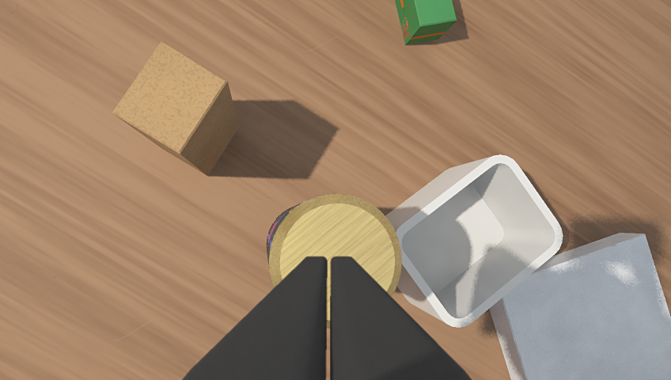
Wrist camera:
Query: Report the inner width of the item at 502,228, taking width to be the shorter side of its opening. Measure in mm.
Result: 57
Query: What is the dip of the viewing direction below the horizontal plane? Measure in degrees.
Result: 81
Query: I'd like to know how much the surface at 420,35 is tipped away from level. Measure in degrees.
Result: 90
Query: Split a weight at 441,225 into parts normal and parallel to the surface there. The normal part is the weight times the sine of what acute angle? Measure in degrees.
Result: 90
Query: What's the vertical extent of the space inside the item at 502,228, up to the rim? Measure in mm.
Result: 59
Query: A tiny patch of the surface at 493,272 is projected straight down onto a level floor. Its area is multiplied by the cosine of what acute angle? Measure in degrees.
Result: 90
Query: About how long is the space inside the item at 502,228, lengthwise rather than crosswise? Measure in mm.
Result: 79
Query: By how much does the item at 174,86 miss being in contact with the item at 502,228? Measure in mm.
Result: 109
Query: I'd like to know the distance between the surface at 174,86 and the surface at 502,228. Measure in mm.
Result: 236
